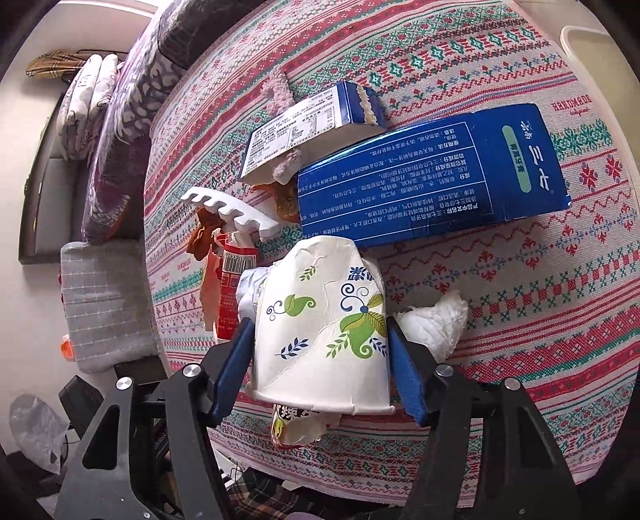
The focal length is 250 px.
Operator: Taking depth into account, what's the distance between point column 208, row 101 and point column 125, row 240?
A: 120.5 centimetres B: 264.9 centimetres C: 54.8 centimetres
Robot: A
Operator: In terms of depth, which comes first from the camera: point column 125, row 240 or point column 503, row 368?
A: point column 125, row 240 B: point column 503, row 368
Robot: B
Operator: Please determine how far apart point column 503, row 368 and point column 435, row 333 are.
A: 2.2 centimetres B: 6.0 centimetres C: 3.6 centimetres D: 1.3 centimetres
Robot: B
Operator: Work out how far point column 423, row 305 is from the camera's viewpoint.
A: 7.2 centimetres B: 13.8 centimetres
Robot: B
Operator: Distance between point column 434, row 241 and point column 423, row 305 please
A: 3.9 centimetres B: 2.3 centimetres
Robot: A
Operator: I'd like the distance from the camera to point column 434, row 241.
A: 5.8 centimetres B: 8.8 centimetres C: 13.3 centimetres
Robot: C
